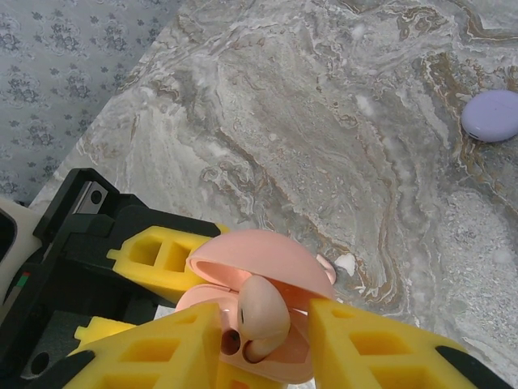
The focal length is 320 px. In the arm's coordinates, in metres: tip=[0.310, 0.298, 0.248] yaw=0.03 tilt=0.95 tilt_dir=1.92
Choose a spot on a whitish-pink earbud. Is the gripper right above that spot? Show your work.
Whitish-pink earbud: at (263, 311)
Spot straight below the gripper: (263, 314)
Gap right in the image ≈ 0.005 m
Gap up in the image ≈ 0.000 m
Image right, in the arm's axes = (cos(yaw), sin(yaw)) = (cos(0.03), sin(0.03)) = (1.000, 0.030)
Image up, in the arm's axes = (-sin(yaw), cos(yaw)) = (-0.030, 1.000)
Move = gap right × image right + gap up × image up = 0.005 × (1.000, 0.030) + 0.000 × (-0.030, 1.000) = (0.005, 0.000) m
Target = tip + move = (0.310, 0.298) + (0.005, 0.000) = (0.315, 0.298) m
Distance to move = √(0.005² + 0.000²) = 0.005 m
Lined up (within 0.02 m)? 0.005 < 0.02, so yes
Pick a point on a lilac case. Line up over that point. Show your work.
Lilac case: at (493, 116)
Spot straight below the gripper: (263, 314)
Gap right in the image ≈ 0.138 m
Gap up in the image ≈ 0.172 m
Image right, in the arm's axes = (cos(yaw), sin(yaw)) = (cos(0.03), sin(0.03)) = (1.000, 0.030)
Image up, in the arm's axes = (-sin(yaw), cos(yaw)) = (-0.030, 1.000)
Move = gap right × image right + gap up × image up = 0.138 × (1.000, 0.030) + 0.172 × (-0.030, 1.000) = (0.133, 0.176) m
Target = tip + move = (0.310, 0.298) + (0.133, 0.176) = (0.443, 0.474) m
Distance to move = √(0.133² + 0.176²) = 0.221 m
Lined up before moving (within 0.02 m)? 0.221 ≥ 0.02, so no
